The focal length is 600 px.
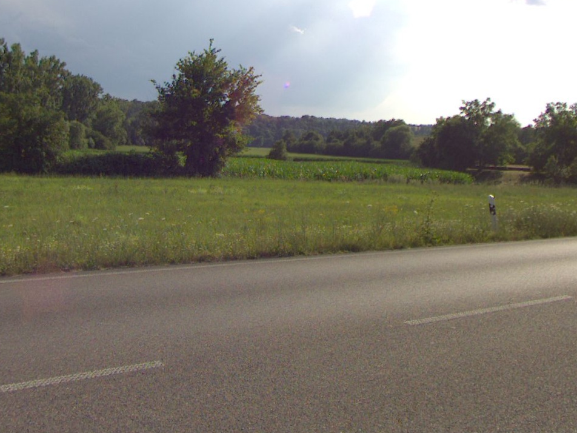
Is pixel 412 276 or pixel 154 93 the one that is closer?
pixel 412 276

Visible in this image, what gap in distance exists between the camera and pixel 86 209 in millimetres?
13711

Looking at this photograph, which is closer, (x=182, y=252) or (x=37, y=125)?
(x=182, y=252)

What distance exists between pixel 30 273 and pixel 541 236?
1229 centimetres

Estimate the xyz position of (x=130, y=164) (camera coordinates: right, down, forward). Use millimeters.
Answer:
(-10714, -3334, 39178)

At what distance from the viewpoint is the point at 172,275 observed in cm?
812

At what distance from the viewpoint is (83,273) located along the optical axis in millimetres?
7828

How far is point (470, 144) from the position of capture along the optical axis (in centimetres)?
7717

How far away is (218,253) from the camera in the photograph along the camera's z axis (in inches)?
396

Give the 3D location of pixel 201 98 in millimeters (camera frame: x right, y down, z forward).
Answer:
(-5855, -7606, 39543)

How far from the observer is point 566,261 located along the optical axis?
449 inches

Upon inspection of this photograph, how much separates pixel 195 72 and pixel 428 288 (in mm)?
36213

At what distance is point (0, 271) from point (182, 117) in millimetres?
37681

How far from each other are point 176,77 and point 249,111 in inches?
218

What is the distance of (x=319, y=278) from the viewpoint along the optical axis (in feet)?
27.5

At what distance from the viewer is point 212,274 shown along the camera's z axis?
8.20 m

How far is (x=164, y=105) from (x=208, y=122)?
396cm

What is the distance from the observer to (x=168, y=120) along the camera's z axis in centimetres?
4028

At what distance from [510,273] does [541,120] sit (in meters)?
76.1

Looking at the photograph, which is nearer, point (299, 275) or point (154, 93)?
point (299, 275)

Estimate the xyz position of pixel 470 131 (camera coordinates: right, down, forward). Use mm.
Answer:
(21771, -10086, 77898)

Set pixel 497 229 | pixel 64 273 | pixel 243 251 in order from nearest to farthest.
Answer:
pixel 64 273 → pixel 243 251 → pixel 497 229

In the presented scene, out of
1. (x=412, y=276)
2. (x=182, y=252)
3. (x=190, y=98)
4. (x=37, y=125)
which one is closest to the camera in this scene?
(x=412, y=276)
